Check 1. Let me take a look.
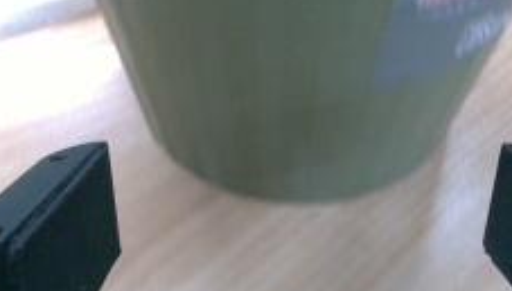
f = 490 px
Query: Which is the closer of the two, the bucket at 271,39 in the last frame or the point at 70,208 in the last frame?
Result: The point at 70,208 in the last frame is in front.
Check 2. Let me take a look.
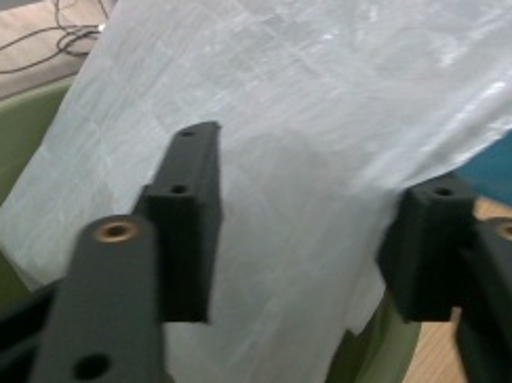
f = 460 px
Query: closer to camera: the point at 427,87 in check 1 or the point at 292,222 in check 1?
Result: I'd say the point at 427,87 in check 1.
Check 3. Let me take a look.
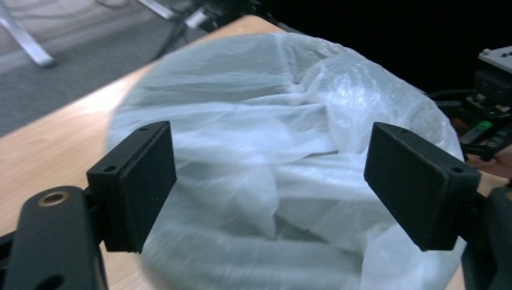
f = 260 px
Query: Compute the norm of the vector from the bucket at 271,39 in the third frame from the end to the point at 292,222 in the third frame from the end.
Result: It's about 9 cm.
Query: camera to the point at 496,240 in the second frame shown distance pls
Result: Depth: 7 cm.
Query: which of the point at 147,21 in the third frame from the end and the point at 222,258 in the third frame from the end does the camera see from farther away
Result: The point at 222,258 in the third frame from the end is further.
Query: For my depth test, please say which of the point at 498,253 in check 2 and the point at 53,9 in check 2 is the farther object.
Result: The point at 53,9 in check 2 is the more distant one.
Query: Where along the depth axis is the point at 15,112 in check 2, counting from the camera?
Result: Estimated at 23 cm.
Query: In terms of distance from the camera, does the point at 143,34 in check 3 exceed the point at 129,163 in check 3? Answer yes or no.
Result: yes
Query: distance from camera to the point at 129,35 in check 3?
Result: The point at 129,35 in check 3 sits about 155 cm away.
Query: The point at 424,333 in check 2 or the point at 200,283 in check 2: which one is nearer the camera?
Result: It looks like the point at 200,283 in check 2 is nearer.
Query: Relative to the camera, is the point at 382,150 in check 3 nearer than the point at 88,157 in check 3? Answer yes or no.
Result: yes
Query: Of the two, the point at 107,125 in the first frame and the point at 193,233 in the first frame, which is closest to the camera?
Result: It looks like the point at 193,233 in the first frame is nearer.
